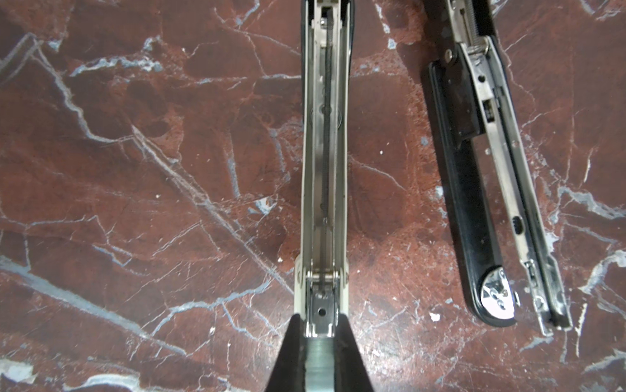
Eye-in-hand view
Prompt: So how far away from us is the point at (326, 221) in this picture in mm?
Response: 123 mm

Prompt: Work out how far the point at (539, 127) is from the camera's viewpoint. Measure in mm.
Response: 144 mm

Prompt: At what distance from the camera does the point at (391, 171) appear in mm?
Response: 147 mm

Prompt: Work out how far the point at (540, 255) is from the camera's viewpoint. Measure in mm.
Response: 116 mm

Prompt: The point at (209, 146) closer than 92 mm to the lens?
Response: No

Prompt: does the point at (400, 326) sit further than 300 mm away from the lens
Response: No

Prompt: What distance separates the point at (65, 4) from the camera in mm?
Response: 150 mm

